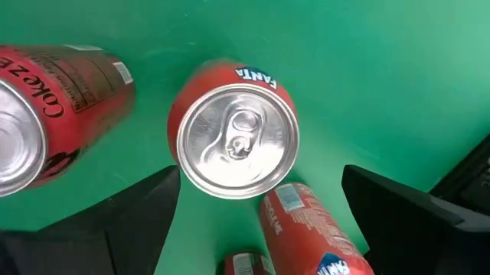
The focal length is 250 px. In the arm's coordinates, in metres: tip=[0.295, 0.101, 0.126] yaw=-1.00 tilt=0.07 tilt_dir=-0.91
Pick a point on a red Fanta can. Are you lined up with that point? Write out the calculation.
Red Fanta can: pixel (233, 141)
Spot straight below the gripper: (265, 169)
Offset right in the image ~ -0.015 m
Offset up in the image ~ 0.014 m
Image right, in the arm's axes = (cos(yaw), sin(yaw)) = (cos(-1.00), sin(-1.00)) = (0.540, -0.841)
Image up, in the arm's axes = (-sin(yaw), cos(yaw)) = (0.841, 0.540)
Move = offset right * image right + offset up * image up = -0.015 * (0.540, -0.841) + 0.014 * (0.841, 0.540) = (0.004, 0.020) m
New position = tip + move = (0.295, 0.101) + (0.004, 0.020) = (0.299, 0.121) m
Distance to move = sqrt(0.004**2 + 0.020**2) = 0.02040 m
Lined up (within 0.02 m)? 0.02040 >= 0.02, so no
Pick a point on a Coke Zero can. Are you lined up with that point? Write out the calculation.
Coke Zero can: pixel (53, 107)
Spot straight below the gripper: (265, 169)
Offset right in the image ~ -0.088 m
Offset up in the image ~ 0.031 m
Image right, in the arm's axes = (cos(yaw), sin(yaw)) = (cos(-1.00), sin(-1.00)) = (0.540, -0.841)
Image up, in the arm's axes = (-sin(yaw), cos(yaw)) = (0.841, 0.540)
Move = offset right * image right + offset up * image up = -0.088 * (0.540, -0.841) + 0.031 * (0.841, 0.540) = (-0.021, 0.091) m
New position = tip + move = (0.295, 0.101) + (-0.021, 0.091) = (0.274, 0.192) m
Distance to move = sqrt((-0.021)**2 + 0.091**2) = 0.093 m
Lined up (within 0.02 m)? 0.093 >= 0.02, so no
